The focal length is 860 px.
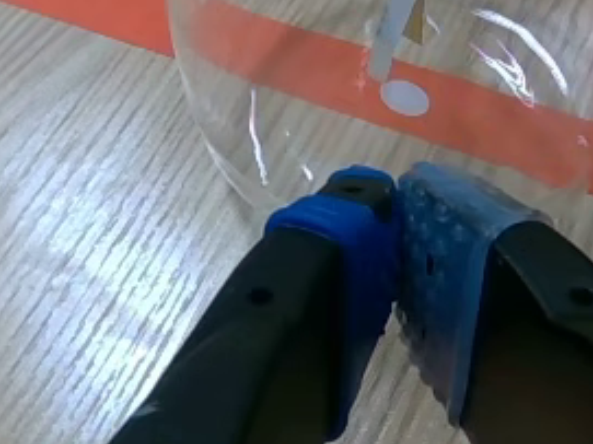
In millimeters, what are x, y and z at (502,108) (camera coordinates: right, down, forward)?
(48, -27, 197)

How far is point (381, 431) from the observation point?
162 mm

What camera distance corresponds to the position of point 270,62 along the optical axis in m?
0.21

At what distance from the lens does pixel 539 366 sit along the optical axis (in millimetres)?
104

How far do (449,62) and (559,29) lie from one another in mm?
31

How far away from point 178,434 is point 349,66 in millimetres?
138

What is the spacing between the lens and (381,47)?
209 millimetres

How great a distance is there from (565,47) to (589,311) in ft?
0.41

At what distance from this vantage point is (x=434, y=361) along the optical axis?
0.432 feet

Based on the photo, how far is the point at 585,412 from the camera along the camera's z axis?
0.311 feet

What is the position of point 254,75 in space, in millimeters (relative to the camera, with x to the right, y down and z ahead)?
(-10, -36, 210)

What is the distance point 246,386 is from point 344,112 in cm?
11.9

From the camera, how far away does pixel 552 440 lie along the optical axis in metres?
0.10

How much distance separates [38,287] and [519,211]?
0.359 feet

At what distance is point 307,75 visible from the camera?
20.7cm

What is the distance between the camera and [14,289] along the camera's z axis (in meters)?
0.19

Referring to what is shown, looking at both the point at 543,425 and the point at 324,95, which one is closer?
the point at 543,425

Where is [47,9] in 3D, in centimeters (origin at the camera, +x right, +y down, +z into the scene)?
(-6.7, -5.8, 23.2)

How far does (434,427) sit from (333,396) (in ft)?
0.14

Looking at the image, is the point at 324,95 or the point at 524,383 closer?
the point at 524,383

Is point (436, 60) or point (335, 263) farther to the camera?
point (436, 60)
